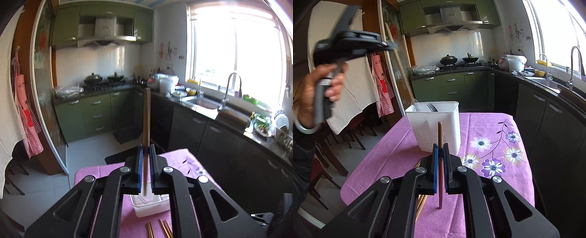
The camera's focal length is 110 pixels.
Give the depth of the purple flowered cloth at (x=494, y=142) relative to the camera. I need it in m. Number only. 0.35
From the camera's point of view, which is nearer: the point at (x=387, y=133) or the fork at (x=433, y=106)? fork at (x=433, y=106)
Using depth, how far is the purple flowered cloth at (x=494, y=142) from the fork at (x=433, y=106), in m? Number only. 0.24
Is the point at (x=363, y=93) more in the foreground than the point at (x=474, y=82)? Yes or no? Yes
